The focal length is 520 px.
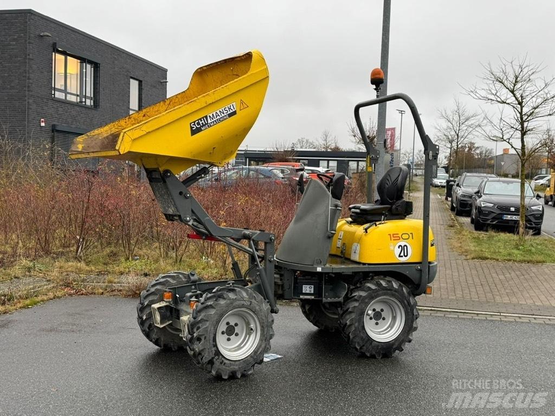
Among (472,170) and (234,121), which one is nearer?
(234,121)

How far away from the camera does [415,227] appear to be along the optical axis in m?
5.05

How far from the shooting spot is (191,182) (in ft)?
15.0

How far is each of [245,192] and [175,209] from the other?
22.9 ft

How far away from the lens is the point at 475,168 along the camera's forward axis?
184 ft

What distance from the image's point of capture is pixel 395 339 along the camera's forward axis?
4844 mm

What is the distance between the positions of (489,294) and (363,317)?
151 inches

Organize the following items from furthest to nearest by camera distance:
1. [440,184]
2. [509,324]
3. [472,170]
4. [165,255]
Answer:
[472,170], [440,184], [165,255], [509,324]

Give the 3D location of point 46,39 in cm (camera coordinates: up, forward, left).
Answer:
(656, 2036, 901)

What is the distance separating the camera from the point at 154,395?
396 centimetres

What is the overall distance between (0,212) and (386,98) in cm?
766

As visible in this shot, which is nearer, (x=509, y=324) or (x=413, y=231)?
(x=413, y=231)

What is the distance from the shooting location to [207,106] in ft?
13.7

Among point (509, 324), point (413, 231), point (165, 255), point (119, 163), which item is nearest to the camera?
point (413, 231)

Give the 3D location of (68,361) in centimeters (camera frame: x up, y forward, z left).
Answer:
(-136, 464, 186)

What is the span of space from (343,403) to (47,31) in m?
20.9

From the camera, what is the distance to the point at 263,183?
12.6m

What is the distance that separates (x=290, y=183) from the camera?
43.0 feet

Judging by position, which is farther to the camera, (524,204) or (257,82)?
(524,204)

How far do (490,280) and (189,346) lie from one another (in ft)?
20.7

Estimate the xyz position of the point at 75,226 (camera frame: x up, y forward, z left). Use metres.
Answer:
(-0.33, 9.33, 3.62)

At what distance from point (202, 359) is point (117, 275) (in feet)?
14.8

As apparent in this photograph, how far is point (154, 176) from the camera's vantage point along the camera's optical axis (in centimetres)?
433
